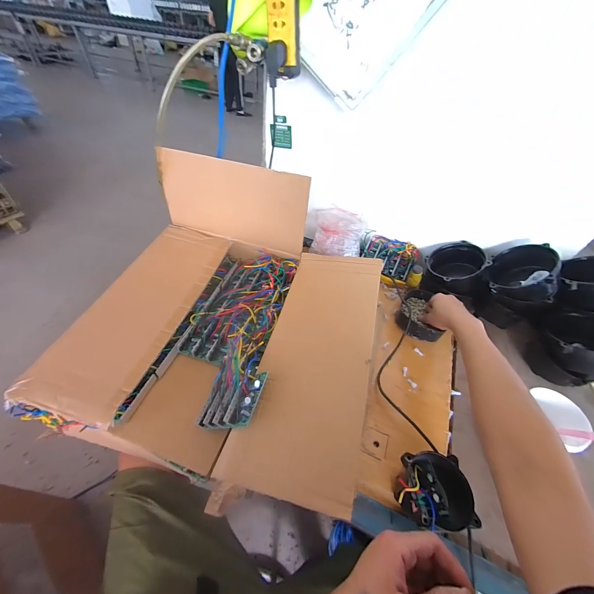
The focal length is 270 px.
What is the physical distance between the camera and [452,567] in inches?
9.98

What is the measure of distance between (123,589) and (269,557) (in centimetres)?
70.3

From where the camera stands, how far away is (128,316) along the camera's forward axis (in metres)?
0.515

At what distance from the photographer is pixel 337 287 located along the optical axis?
0.539 m

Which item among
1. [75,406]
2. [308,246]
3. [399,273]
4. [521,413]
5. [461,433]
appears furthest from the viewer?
[308,246]

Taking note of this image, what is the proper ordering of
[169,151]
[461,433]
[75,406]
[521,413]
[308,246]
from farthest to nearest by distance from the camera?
[308,246] → [169,151] → [461,433] → [75,406] → [521,413]

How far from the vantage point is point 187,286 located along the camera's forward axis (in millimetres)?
567

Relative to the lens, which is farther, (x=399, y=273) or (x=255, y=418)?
(x=399, y=273)

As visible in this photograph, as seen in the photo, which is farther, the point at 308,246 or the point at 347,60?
the point at 308,246

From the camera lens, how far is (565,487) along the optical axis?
0.276 meters

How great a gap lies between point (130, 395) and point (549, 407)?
2.313 feet

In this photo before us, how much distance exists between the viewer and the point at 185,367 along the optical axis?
51.2cm

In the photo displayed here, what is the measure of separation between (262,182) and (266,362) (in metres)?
0.368

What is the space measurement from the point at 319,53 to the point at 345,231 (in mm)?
371

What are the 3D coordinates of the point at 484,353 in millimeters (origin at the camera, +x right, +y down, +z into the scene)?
(296, 88, 428)

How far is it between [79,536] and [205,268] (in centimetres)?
105.7

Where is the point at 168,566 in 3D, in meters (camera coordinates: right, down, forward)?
(-0.211, 0.441, 0.444)

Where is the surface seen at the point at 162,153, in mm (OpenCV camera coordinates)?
(-283, -303, 571)

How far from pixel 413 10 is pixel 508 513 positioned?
725mm

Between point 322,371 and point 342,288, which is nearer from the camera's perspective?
point 322,371

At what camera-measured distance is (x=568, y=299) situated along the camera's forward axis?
608mm

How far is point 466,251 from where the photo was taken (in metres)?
0.702

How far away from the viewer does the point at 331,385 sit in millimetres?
402
